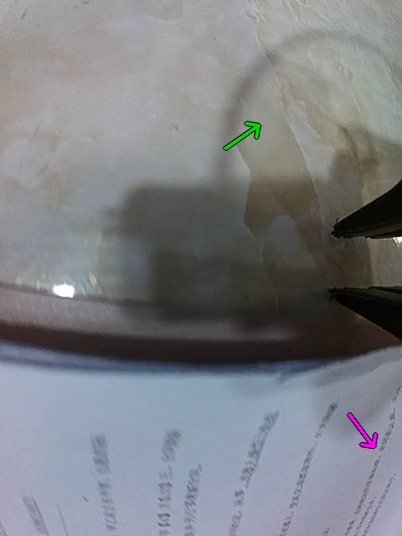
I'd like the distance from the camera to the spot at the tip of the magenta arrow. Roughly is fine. 10 centimetres
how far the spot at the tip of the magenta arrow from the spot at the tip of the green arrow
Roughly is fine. 14 centimetres
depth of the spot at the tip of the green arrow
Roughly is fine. 9 centimetres
